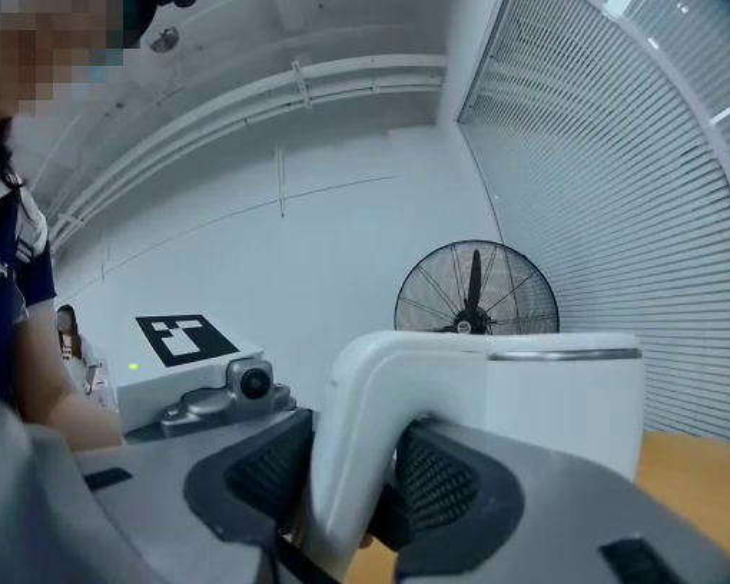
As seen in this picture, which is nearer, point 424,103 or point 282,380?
point 282,380

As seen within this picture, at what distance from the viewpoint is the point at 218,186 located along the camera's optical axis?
1.547 m

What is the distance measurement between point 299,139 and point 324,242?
0.997 meters

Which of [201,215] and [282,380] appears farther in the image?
[201,215]

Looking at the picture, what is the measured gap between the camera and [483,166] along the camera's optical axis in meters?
1.162

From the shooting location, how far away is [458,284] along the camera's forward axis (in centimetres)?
94.7

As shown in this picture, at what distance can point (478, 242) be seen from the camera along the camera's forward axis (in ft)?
2.871

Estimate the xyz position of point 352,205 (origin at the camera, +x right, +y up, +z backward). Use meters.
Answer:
(-0.083, 0.610, -1.466)

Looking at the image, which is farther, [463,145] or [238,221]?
[238,221]

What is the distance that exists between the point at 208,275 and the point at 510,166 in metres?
2.088

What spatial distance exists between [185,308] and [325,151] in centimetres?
167.9

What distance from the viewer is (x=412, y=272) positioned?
108.3 centimetres

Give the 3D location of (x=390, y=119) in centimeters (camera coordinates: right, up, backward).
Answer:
(22.0, 146.9, -157.2)

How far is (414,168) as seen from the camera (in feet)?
4.887

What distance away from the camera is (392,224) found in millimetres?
1435

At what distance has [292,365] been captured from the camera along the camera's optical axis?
4.359 feet

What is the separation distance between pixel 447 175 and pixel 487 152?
1.365 feet
